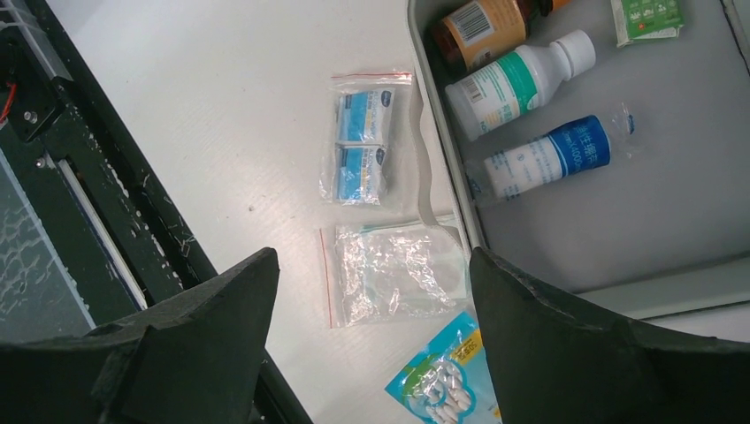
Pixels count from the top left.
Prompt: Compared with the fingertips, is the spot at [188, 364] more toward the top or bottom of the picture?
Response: The spot at [188, 364] is closer to the bottom edge than the fingertips.

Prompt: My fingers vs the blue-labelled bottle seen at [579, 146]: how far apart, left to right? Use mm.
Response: With respect to the gripper tips, the lateral displacement of the blue-labelled bottle seen at [579, 146] is 139 millimeters right.

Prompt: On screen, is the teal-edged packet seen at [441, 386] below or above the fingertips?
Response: The teal-edged packet seen at [441, 386] appears below the fingertips in the image.

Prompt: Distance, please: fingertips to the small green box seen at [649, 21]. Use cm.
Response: Measured from the fingertips, the small green box seen at [649, 21] is 26.1 centimeters away.

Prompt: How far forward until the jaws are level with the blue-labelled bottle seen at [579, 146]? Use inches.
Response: In the pointing direction, the distance still to close between the jaws and the blue-labelled bottle seen at [579, 146] is 4.5 inches.

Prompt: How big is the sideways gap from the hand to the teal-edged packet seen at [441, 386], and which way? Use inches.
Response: For the fingers to line up with the teal-edged packet seen at [441, 386], the hand should shift 2.1 inches right.

